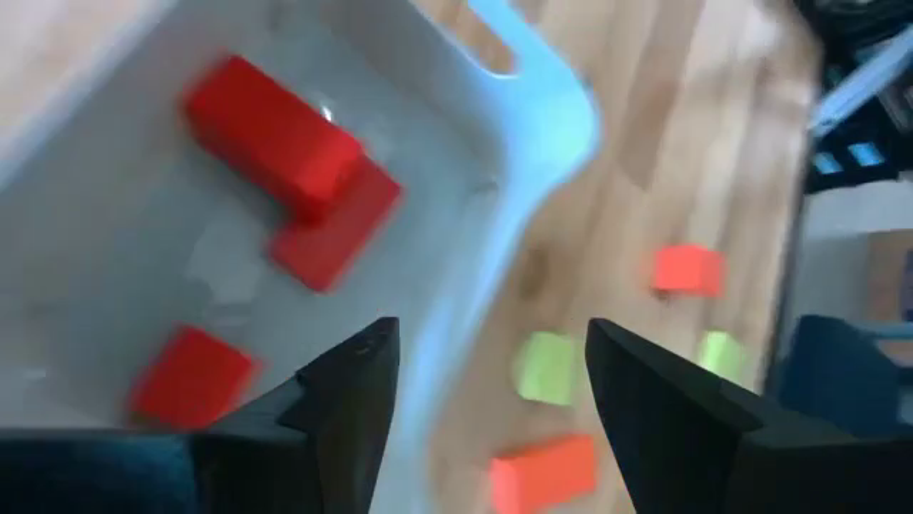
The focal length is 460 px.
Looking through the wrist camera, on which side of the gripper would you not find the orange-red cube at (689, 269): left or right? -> Left
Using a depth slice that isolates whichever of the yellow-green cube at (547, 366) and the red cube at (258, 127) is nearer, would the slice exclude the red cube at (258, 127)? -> No
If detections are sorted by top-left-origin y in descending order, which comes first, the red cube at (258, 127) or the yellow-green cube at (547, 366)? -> The yellow-green cube
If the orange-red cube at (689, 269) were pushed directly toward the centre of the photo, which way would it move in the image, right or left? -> Left
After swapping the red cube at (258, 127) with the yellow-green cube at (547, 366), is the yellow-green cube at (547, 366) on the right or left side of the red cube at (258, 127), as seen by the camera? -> Left
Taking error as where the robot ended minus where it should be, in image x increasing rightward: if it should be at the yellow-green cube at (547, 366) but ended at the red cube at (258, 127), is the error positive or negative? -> Negative
